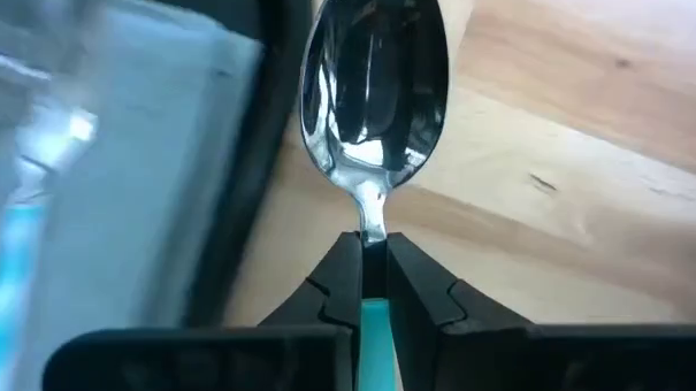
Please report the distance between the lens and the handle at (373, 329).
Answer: Roughly 9.3 cm
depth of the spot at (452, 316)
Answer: Roughly 6.2 cm
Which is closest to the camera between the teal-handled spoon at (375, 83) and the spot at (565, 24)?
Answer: The teal-handled spoon at (375, 83)
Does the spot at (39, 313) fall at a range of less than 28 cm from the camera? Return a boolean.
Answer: True
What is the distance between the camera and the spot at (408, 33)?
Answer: Roughly 10.3 cm
